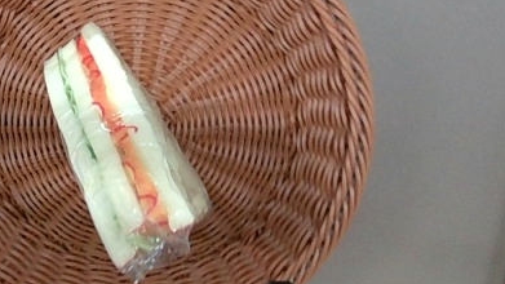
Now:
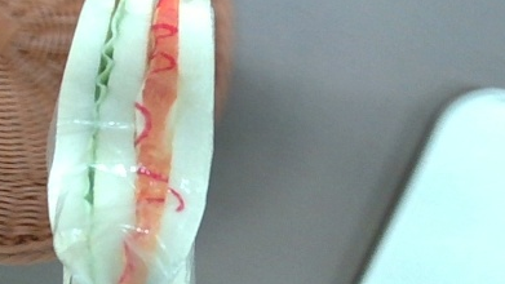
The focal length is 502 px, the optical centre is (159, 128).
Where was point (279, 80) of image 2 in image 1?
[399, 118]
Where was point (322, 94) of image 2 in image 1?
[440, 123]
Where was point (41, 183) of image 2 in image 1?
[194, 259]
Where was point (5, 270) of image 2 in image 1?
out of view
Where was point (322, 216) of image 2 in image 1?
[461, 236]
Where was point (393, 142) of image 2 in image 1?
out of view
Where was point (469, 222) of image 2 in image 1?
out of view
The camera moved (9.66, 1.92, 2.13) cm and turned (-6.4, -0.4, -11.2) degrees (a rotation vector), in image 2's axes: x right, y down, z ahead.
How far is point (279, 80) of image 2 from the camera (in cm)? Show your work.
Same point in image 1: (399, 118)
Lens distortion: small
Without the rotation = (399, 118) rotated by (6.4, 0.4, 11.2) degrees = (407, 109)
Disparity in x = 407 − 279 = 128 px
Pixels from centre = 407 − 159 = 248 px
Depth = (focal length × move right − pixels from centre × move ahead) ÷ disparity = (502 × 9.66 − 248 × 2.13) ÷ 128 = (4849.32 − 528.24) ÷ 128 = 4321.08 ÷ 128 = 33.8 cm
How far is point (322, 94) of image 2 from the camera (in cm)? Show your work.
Same point in image 1: (440, 123)
Lens distortion: small
Without the rotation = (440, 123) rotated by (6.4, 0.4, 11.2) degrees = (446, 122)
Disparity in x = 446 − 322 = 124 px
Pixels from centre = 446 − 159 = 287 px
Depth = (focal length × move right − pixels from centre × move ahead) ÷ disparity = (502 × 9.66 − 287 × 2.13) ÷ 124 = (4849.32 − 611.31) ÷ 124 = 4238.01 ÷ 124 = 34.2 cm
